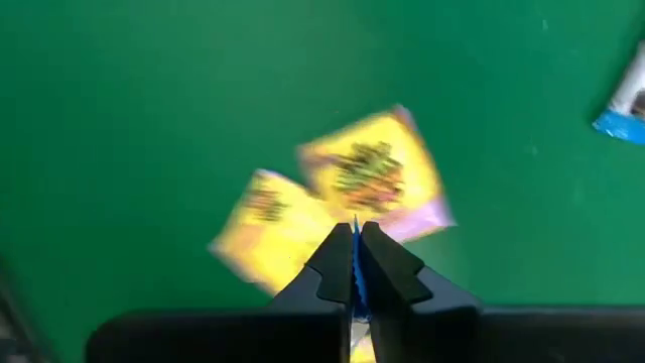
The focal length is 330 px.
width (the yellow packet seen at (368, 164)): 6.7 cm
